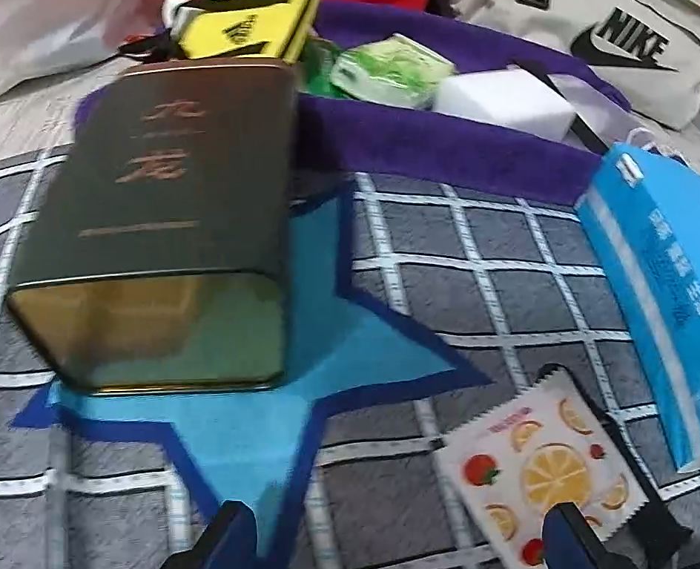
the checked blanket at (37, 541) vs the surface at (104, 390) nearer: the checked blanket at (37, 541)
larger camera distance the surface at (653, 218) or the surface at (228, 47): the surface at (228, 47)
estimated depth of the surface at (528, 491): 13.0 centimetres
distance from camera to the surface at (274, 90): 15.6 centimetres
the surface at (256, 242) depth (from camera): 10.8 centimetres
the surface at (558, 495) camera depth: 12.9 centimetres
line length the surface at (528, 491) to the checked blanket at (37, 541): 16.1 centimetres
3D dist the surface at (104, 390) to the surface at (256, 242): 8.2 centimetres
